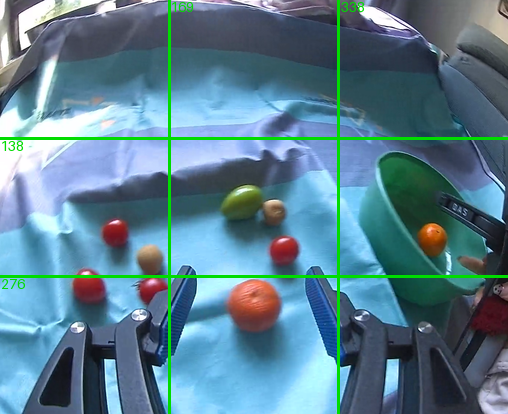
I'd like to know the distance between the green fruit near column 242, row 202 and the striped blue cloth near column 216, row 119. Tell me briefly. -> About 194 millimeters apart.
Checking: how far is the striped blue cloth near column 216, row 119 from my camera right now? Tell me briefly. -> Looks like 351 millimeters.
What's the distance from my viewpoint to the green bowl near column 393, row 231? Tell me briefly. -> Looks like 169 millimeters.
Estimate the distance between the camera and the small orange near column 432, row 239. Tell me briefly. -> It's roughly 225 millimeters from the lens.
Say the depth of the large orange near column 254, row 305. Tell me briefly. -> It's roughly 151 millimeters from the lens.
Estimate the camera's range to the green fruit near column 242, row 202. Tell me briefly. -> Its depth is about 225 millimeters.
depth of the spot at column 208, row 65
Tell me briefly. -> Approximately 417 millimeters.
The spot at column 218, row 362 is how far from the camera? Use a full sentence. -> The camera is 147 millimeters from the spot at column 218, row 362.
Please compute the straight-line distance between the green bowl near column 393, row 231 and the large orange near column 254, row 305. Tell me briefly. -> It's about 132 millimeters.
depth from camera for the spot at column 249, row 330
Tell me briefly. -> It's about 153 millimeters away.
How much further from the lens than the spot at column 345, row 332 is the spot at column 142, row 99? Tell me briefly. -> About 290 millimeters further away.
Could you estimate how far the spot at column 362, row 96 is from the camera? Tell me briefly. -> The spot at column 362, row 96 sits about 530 millimeters away.
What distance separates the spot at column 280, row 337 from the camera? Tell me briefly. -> Approximately 168 millimeters.
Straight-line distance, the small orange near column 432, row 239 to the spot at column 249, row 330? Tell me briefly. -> Approximately 252 millimeters.
